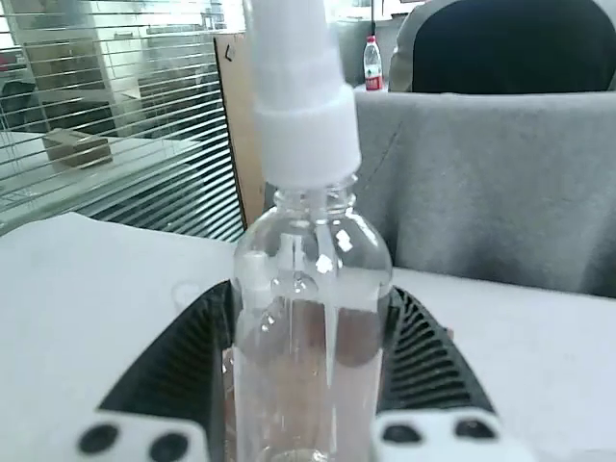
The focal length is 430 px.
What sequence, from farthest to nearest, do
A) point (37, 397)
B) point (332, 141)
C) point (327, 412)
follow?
point (37, 397) > point (327, 412) > point (332, 141)

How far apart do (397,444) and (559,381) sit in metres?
0.340

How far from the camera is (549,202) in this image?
18.45 inches

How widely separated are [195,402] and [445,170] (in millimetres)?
436

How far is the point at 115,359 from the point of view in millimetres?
408

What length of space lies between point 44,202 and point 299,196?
90.3 cm

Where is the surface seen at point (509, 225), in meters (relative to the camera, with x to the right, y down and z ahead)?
(0.214, -0.006, 0.492)

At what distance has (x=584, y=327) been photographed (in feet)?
1.326

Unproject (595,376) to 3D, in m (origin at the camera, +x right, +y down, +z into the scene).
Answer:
(0.222, 0.118, 0.351)

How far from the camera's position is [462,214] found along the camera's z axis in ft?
1.642

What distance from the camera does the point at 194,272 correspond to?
54.0 centimetres

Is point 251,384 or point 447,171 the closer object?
point 251,384

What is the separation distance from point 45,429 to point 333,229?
0.355 metres

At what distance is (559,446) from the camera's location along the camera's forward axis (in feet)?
0.980

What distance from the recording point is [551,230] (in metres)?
0.481

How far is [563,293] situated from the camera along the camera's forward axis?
0.452m

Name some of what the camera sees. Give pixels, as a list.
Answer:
- small red-capped drink bottle (372, 63)

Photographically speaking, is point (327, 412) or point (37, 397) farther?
point (37, 397)
